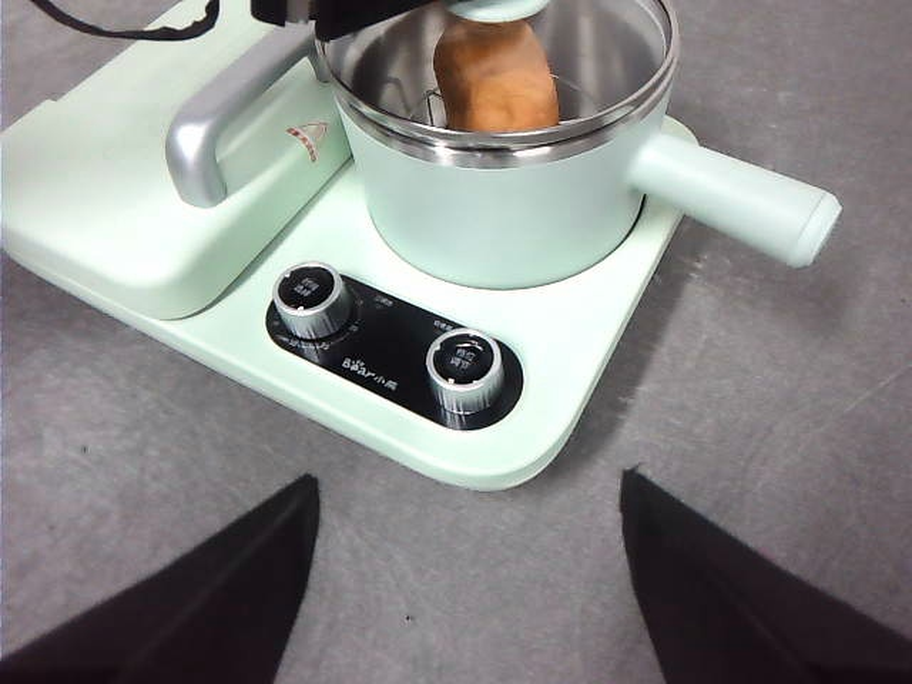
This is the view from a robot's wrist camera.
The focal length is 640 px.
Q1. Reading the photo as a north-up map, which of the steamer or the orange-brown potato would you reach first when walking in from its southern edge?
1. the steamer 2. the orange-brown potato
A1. 1

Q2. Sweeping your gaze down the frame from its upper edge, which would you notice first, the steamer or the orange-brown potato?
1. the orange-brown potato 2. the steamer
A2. 1

